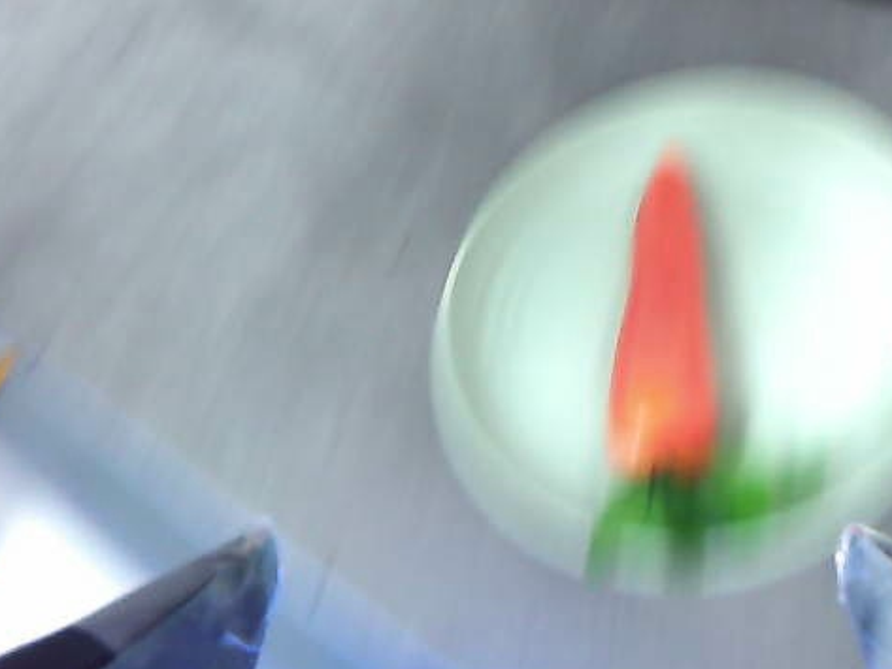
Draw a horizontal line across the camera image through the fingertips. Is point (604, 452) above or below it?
Above.

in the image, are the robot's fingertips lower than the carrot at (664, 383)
Yes.

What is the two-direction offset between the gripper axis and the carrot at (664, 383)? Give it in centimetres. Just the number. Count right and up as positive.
[3.5, -3.3]

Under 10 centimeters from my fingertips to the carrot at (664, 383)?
No.

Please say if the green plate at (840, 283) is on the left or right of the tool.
right

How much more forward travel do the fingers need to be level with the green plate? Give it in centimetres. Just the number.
20.0

